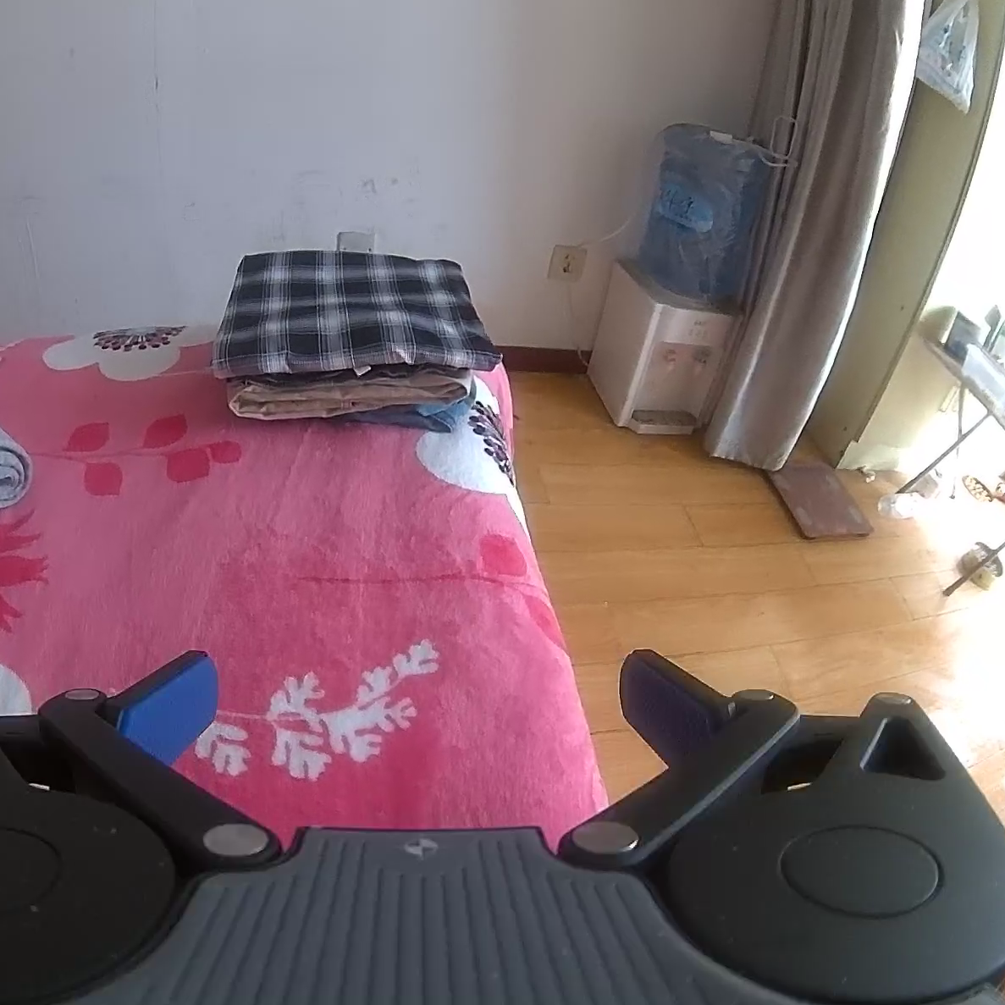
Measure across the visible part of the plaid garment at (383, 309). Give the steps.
True size ≈ 22.9 cm
Edges: (224, 315), (472, 307)
Size in pixels = √((472 − 224)² + (315 − 307)²) = 248 px
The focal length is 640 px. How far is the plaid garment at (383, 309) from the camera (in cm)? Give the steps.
Depth = focal length × true size / size in pixels = 640 × 22.9 / 248 = 59.1 cm
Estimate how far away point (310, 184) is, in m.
1.17
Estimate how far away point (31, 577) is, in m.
0.42
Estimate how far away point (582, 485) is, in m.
1.26
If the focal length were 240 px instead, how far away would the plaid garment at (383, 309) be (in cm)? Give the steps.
Depth = focal length × true size / size in pixels = 240 × 22.9 / 248 = 22.2 cm
